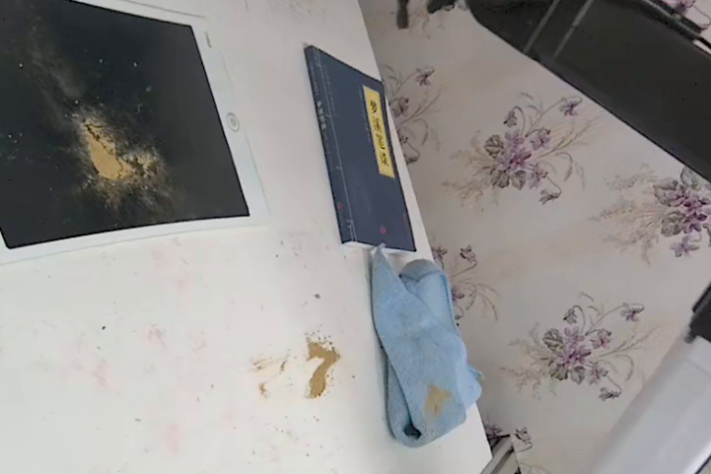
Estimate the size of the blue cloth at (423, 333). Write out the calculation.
True size ≈ 16.4 cm
Opposite edges: (413, 262), (439, 436)
Size in pixels = √((439 - 413)² + (436 - 262)²) = 176 px
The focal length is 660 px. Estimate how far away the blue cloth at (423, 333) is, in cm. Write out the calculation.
Distance from the camera = focal length · true size / size in pixels = 660 · 16.4 / 176 = 61.5 cm
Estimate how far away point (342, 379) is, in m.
0.567
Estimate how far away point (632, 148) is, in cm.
74.7
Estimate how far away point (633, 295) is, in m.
0.772
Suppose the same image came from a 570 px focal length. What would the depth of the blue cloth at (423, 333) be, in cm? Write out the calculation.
Distance from the camera = focal length · true size / size in pixels = 570 · 16.4 / 176 = 53.1 cm
